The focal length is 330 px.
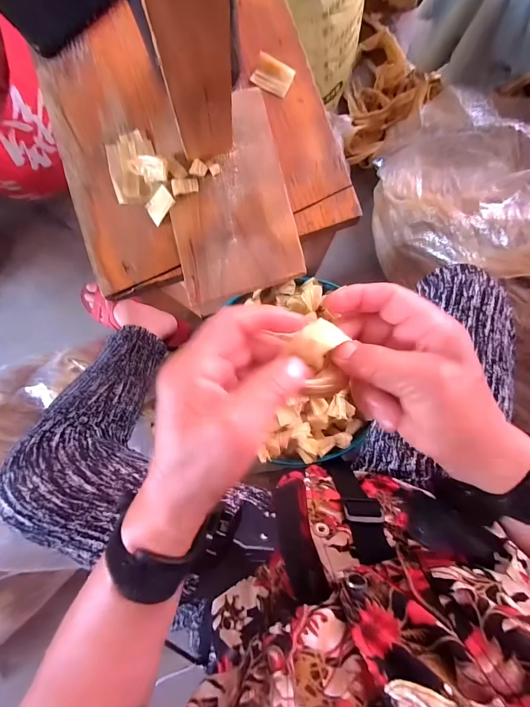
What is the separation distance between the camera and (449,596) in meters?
0.206

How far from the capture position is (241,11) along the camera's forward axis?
0.295 m

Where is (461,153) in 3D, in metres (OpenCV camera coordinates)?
(0.333, -0.339, 0.556)

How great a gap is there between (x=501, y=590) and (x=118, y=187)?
415 mm

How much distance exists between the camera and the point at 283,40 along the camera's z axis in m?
0.296

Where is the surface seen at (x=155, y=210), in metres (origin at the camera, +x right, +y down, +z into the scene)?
(-0.094, -0.123, 0.283)

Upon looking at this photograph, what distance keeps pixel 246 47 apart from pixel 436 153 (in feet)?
1.453

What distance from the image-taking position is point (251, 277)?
276 millimetres

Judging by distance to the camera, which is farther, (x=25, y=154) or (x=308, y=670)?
(x=25, y=154)

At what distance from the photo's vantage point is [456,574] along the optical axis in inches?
8.54

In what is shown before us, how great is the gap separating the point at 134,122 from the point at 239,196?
0.123 metres

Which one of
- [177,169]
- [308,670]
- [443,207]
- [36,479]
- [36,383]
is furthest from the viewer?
[36,383]

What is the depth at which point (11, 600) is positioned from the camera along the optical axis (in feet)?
1.760

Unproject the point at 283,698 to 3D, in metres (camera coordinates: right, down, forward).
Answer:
(0.010, 0.185, 0.176)

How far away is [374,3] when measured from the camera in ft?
2.375

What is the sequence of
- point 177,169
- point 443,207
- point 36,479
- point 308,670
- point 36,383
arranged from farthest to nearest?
point 36,383, point 443,207, point 36,479, point 177,169, point 308,670

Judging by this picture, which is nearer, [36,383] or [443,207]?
[443,207]

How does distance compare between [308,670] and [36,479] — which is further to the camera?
[36,479]

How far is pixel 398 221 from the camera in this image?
1.861 ft

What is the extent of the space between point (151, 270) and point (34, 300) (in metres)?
0.660

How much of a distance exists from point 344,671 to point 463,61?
0.841m

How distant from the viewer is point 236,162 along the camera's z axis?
28.0cm

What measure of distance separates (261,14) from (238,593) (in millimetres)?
539
